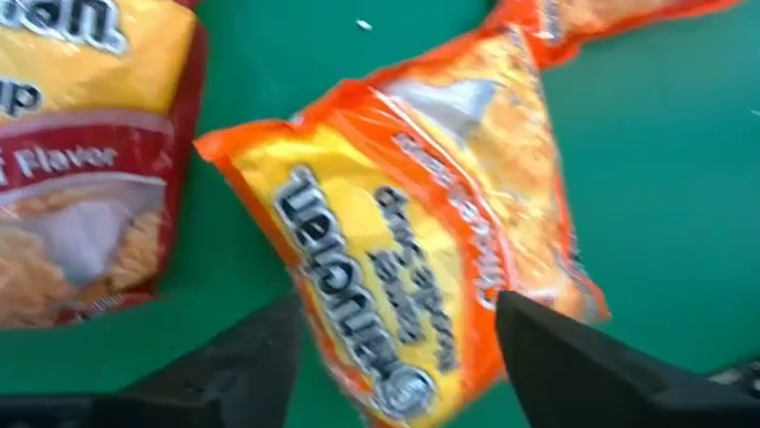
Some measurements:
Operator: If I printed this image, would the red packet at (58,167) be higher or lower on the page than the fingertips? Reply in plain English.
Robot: In the image, the red packet at (58,167) appears higher than the fingertips.
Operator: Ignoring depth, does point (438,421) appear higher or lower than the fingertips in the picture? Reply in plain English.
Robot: In the picture, point (438,421) appears lower than the fingertips.
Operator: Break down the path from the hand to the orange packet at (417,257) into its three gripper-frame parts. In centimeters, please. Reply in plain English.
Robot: About 0.7 cm right, 0.4 cm up and 2.5 cm forward.
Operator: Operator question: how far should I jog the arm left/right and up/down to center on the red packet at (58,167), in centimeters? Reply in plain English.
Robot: Slide 9.6 cm left and 3.4 cm up.
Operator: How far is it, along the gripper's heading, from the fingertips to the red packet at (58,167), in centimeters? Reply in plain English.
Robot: The red packet at (58,167) is 1.9 cm ahead.
